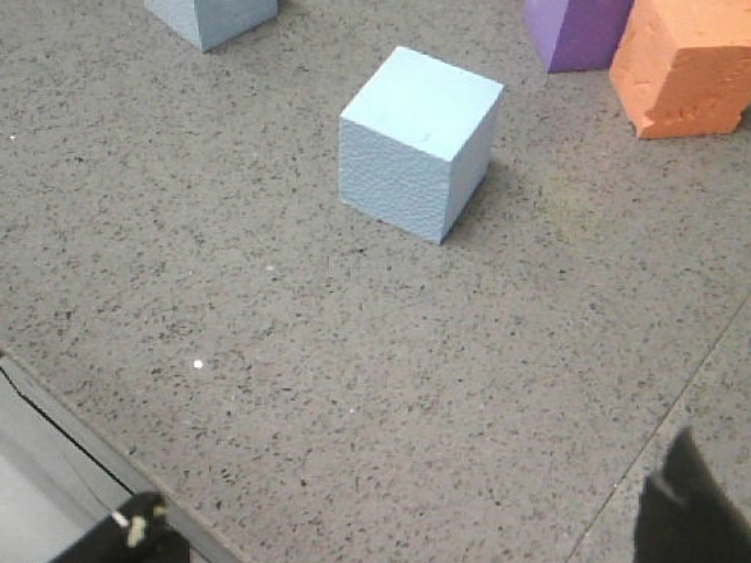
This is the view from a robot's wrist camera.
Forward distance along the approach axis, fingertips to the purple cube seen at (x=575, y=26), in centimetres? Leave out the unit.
38.0
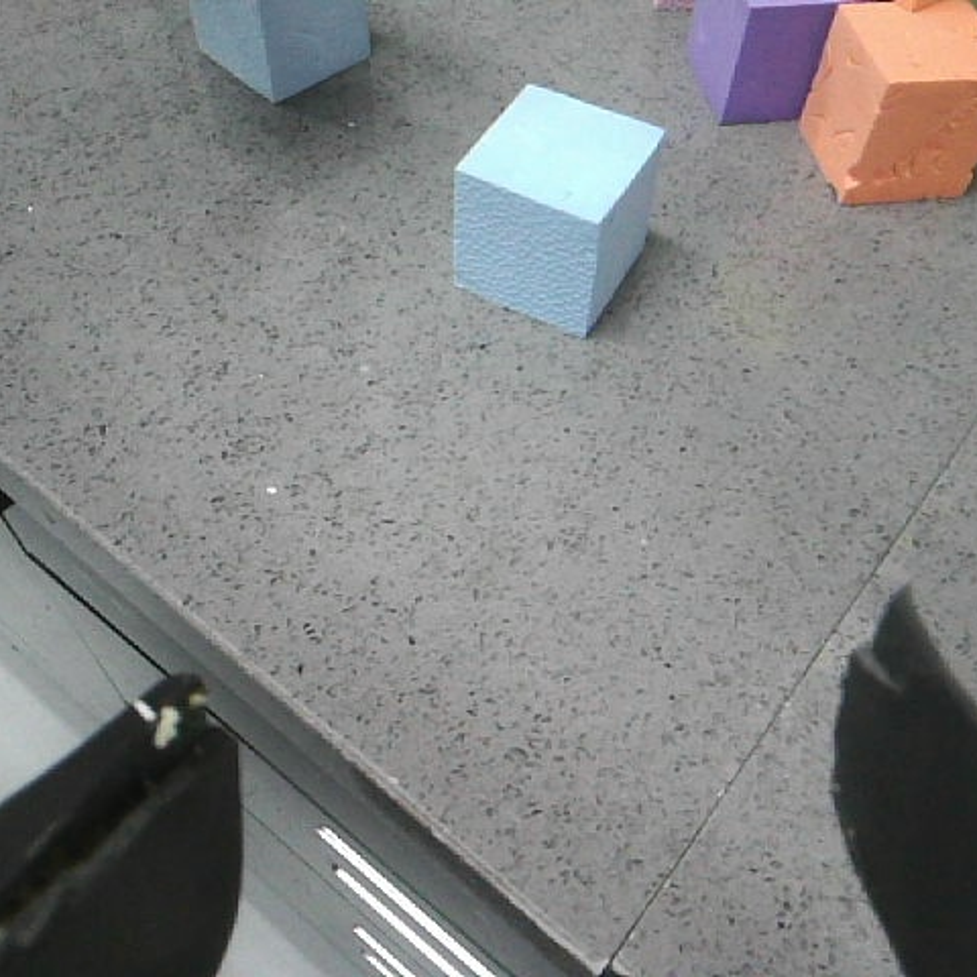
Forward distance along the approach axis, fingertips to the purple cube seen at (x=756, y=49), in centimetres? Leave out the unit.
39.4
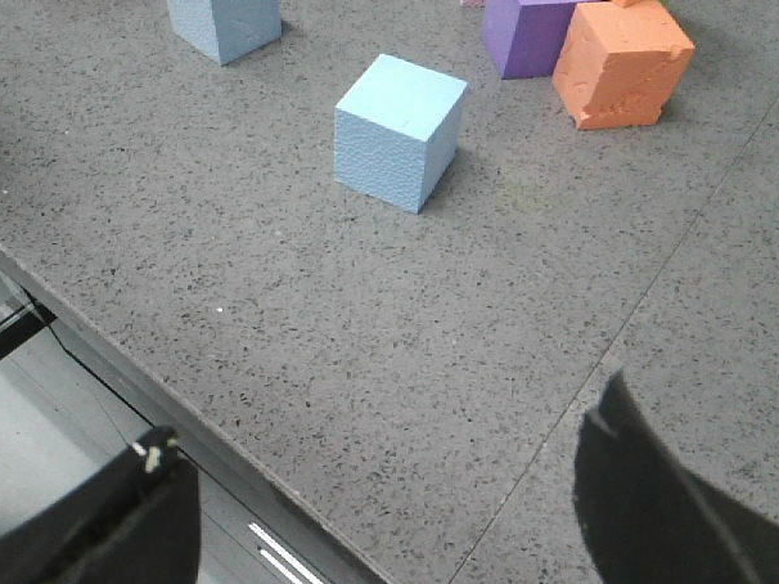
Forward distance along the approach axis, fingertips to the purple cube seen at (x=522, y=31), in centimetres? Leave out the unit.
39.4
